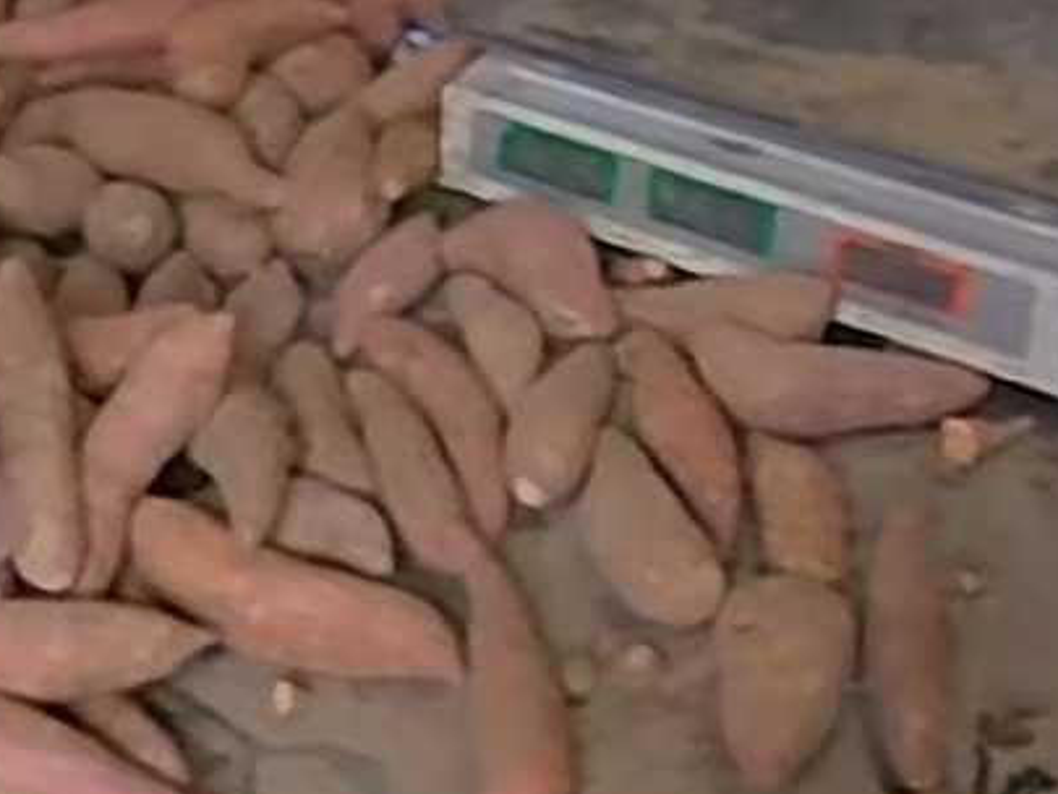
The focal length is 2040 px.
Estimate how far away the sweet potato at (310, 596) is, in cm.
77.0
